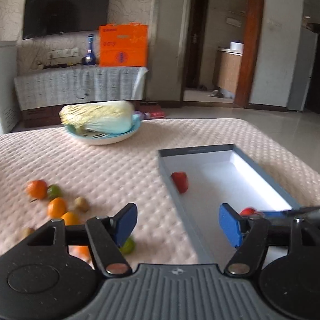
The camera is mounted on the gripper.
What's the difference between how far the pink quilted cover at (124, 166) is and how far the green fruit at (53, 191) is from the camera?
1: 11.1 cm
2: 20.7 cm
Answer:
1
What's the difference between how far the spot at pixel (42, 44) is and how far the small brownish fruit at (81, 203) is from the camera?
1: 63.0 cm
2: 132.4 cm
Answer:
2
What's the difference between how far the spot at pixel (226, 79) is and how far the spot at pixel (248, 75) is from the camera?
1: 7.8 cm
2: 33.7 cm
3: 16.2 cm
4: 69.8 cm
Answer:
4
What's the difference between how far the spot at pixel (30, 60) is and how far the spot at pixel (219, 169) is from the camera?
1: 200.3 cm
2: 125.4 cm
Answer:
2
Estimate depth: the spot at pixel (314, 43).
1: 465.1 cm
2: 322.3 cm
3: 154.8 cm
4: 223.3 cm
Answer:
4
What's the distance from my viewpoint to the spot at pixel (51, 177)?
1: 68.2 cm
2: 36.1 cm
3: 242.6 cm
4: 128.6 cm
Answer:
2
